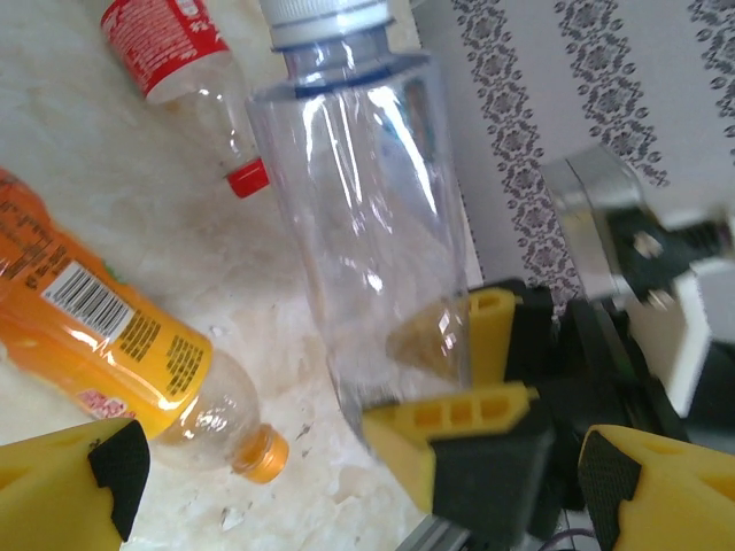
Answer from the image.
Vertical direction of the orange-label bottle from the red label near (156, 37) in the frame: down
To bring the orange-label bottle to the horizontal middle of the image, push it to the right.
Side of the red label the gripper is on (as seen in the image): right
